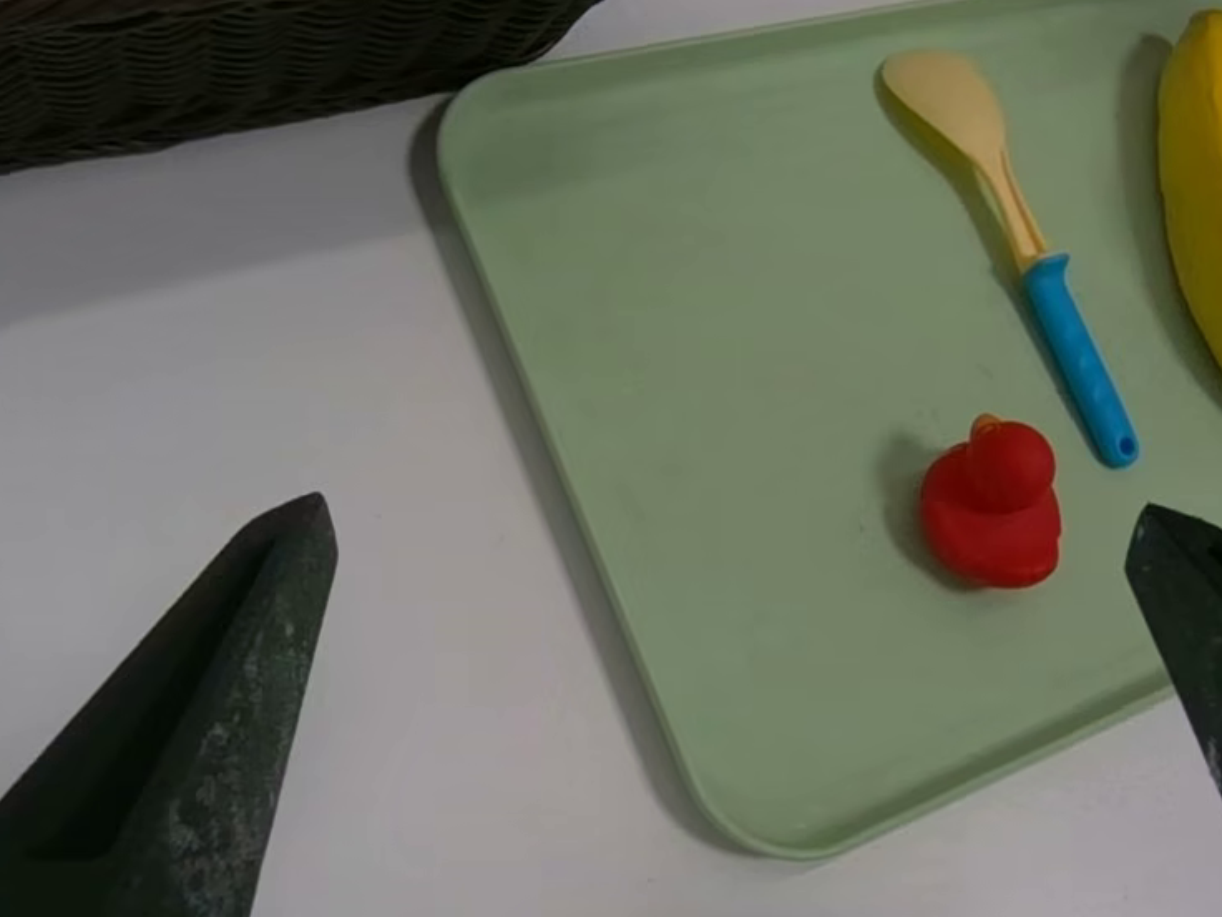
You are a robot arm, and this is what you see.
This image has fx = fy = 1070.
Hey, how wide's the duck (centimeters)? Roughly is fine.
about 4 centimetres
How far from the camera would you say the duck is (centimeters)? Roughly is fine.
about 32 centimetres
